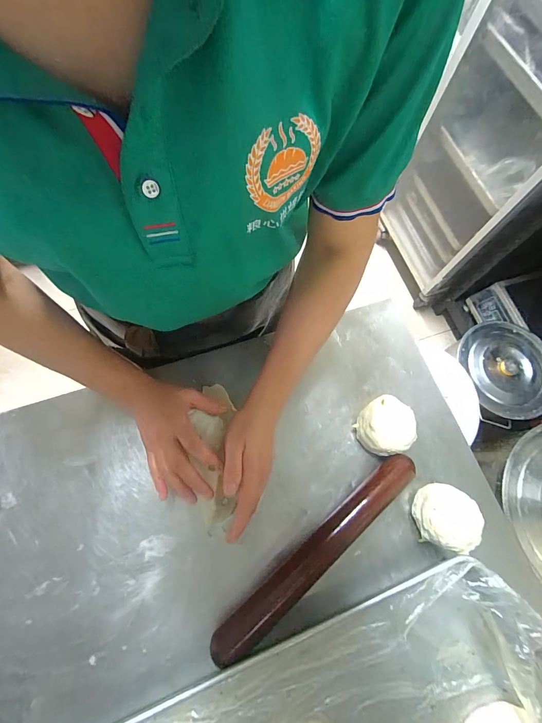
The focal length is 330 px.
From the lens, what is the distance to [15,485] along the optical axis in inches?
16.87

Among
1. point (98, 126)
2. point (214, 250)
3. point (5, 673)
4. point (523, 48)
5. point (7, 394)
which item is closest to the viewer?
point (98, 126)

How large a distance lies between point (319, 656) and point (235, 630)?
101mm

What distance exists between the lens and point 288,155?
189 millimetres

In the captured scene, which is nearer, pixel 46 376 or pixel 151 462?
pixel 151 462

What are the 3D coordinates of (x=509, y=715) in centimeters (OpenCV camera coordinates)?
(27.3, 40.4, 37.2)

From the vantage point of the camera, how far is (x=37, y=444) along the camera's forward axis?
17.48 inches

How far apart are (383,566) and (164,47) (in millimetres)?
522

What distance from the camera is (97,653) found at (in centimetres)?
37.9

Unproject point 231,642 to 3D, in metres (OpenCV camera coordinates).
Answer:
(-0.044, 0.314, 0.364)

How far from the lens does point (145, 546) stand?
416mm

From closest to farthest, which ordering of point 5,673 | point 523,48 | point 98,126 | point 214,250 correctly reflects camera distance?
point 98,126
point 214,250
point 5,673
point 523,48

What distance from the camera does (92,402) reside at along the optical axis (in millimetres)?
467

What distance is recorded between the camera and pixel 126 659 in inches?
14.90

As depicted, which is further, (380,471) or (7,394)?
(7,394)

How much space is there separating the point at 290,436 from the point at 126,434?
0.231m

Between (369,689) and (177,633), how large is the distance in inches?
9.18

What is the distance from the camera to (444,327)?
60.31 inches

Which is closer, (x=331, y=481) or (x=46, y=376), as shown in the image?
(x=331, y=481)

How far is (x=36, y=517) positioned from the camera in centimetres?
41.7

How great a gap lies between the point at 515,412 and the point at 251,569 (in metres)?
0.968

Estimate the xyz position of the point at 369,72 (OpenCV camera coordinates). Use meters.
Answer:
(0.054, -0.157, 0.177)

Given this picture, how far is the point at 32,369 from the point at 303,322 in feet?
4.953
